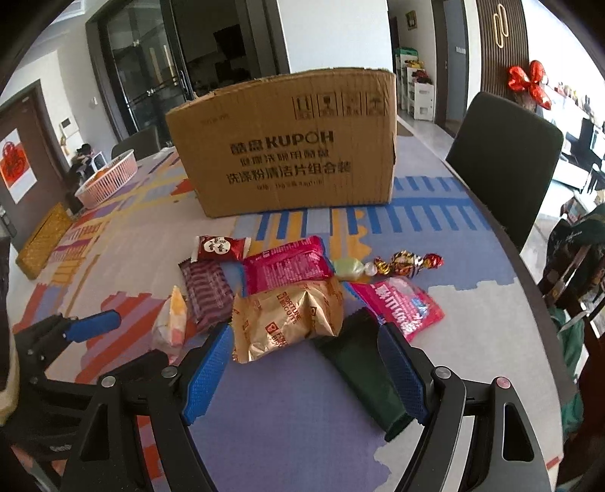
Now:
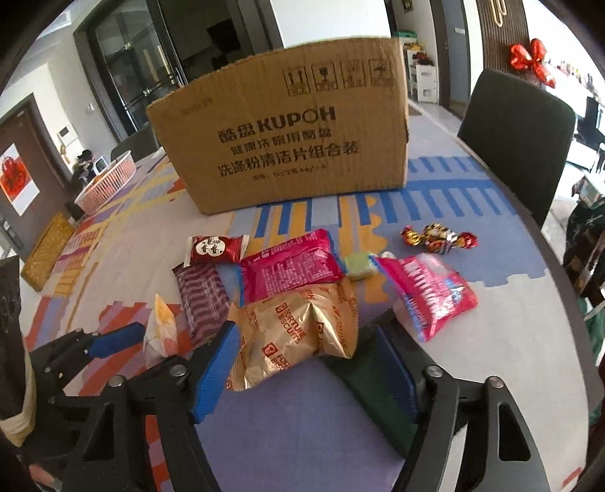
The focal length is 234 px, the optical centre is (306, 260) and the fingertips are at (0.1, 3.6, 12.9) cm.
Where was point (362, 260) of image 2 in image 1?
[348, 264]
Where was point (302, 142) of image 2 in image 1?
[303, 159]
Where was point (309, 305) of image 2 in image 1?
[305, 293]
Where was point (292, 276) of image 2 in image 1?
[289, 273]
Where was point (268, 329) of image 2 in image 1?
[270, 311]
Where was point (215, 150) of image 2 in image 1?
[225, 160]
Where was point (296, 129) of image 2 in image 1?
[299, 148]
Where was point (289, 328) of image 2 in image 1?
[288, 311]
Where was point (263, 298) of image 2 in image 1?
[264, 290]
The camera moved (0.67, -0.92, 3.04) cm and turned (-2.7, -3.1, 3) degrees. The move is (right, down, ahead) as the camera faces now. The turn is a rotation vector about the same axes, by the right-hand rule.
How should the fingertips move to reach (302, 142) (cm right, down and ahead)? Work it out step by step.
In image 1: (303, 159)
Lens distortion: small
Without the rotation = (303, 159) rotated by (2.7, 3.1, -3) degrees = (310, 146)
Shift in x = 310 - 302 = 8 px, too small to triangulate
Estimated depth ≈ 18.3 cm
Right of the camera ≈ -0.3 cm
Down from the camera ≈ -10.2 cm
From the fingertips = (right, down, depth) - fingertips = (-0.3, -10.2, 18.3) - (0.1, 3.6, 12.9) = (-0.4, -13.8, 5.4) cm
If I closed now, would that point be between the fingertips? no
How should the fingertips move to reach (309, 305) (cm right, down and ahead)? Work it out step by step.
In image 1: (305, 293)
Lens distortion: small
Without the rotation = (305, 293) rotated by (2.7, 3.1, -3) degrees = (319, 282)
Shift in y = 282 - 305 = -23 px
Pixels from centre = 282 - 260 = 22 px
Depth = (focal length · move down - pixels from centre · move ahead) / shift = (234 · (-0.92) - 22 · 3.04) / (-23) = (-215.28 - 66.88) / (-23) = -282.16 / (-23) = 12.3 cm
Right of the camera = (x - centre x) · depth / focal length = (309 - 306) · 12.3 / 234 = 0.2 cm
Down from the camera = (y - centre y) · depth / focal length = (305 - 260) · 12.3 / 234 = 2.4 cm
From the fingertips = (right, down, depth) - fingertips = (0.2, 2.4, 12.3) - (0.1, 3.6, 12.9) = (0.1, -1.2, -0.6) cm
If I closed now, would that point be between the fingertips? maybe
